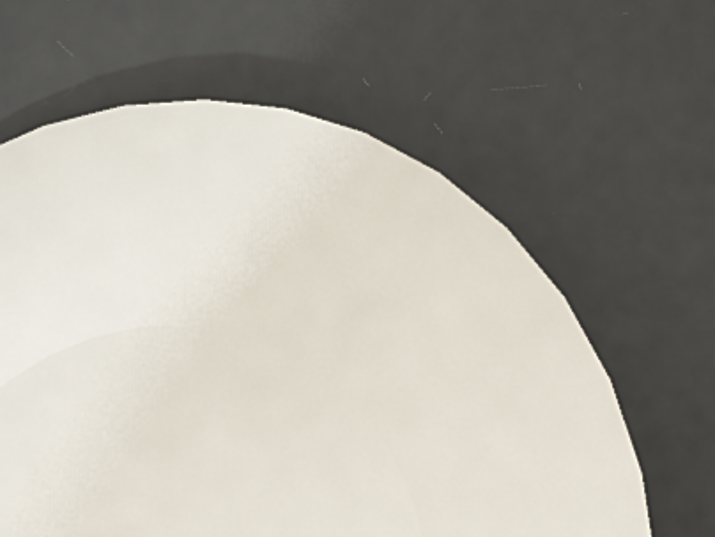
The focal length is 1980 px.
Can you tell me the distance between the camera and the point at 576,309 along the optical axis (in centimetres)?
47.8

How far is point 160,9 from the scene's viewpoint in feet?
1.637

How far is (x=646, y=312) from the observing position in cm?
47.6

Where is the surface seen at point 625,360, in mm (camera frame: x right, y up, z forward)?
(64, -22, 475)

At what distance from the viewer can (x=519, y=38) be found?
48.7 centimetres

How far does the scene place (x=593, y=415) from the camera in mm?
418

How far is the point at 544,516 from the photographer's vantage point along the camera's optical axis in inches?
16.48

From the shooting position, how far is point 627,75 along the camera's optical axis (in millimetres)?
482

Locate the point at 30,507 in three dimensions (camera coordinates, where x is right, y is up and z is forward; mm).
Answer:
(-77, -57, 472)

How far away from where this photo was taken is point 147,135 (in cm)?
47.8

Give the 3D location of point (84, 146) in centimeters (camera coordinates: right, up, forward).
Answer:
(-6.6, 3.0, 48.4)

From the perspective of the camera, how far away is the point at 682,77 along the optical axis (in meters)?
0.481
